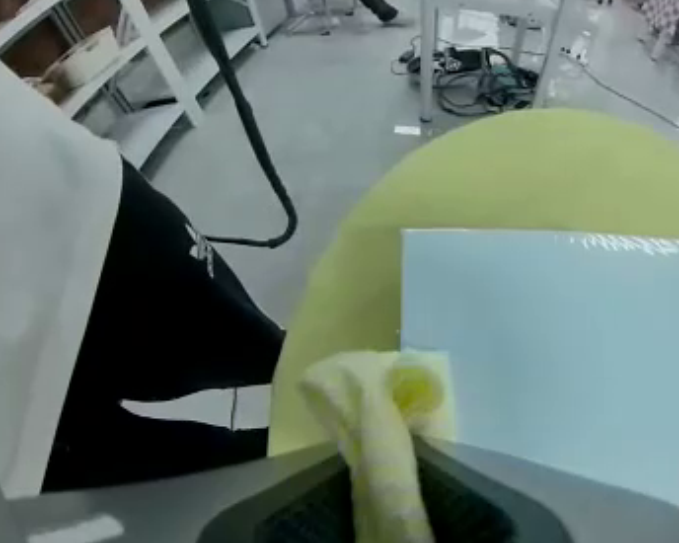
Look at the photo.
1. Tell me the depth offset from the cloth @ (385, 457) to the table @ (559, 168).
[a] 21.4 cm
[b] 13.4 cm
[c] 54.5 cm
[d] 34.2 cm
[b] 13.4 cm
2. Checking: how far is point (510, 391) from my camera right now?
[a] 6.9 cm
[b] 4.3 cm
[c] 2.7 cm
[d] 11.2 cm
[d] 11.2 cm
3. Depth comparison between point (466, 350) and point (133, 151): which is farther?
[a] point (466, 350)
[b] point (133, 151)
[b] point (133, 151)
4. Find the depth of point (310, 38).
[a] 281.8 cm
[b] 199.1 cm
[c] 399.0 cm
[d] 564.9 cm
[b] 199.1 cm
5. Give the 3D distance separating the table @ (559, 168) and the cloth @ (385, 457).
[a] 17.5 cm
[b] 26.8 cm
[c] 11.4 cm
[b] 26.8 cm
6. From the camera, how far is point (496, 299)?
[a] 12.6 cm
[b] 5.7 cm
[c] 8.5 cm
[a] 12.6 cm
7. Which has the lower depth value, point (376, 421) or point (218, 210)?
[a] point (218, 210)
[b] point (376, 421)
[b] point (376, 421)
